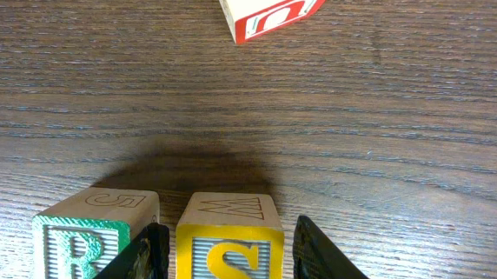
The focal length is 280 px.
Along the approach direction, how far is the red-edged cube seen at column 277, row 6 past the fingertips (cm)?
1.5 cm
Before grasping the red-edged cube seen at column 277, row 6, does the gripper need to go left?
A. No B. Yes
A. No
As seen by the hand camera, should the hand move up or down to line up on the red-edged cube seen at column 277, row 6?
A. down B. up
B. up
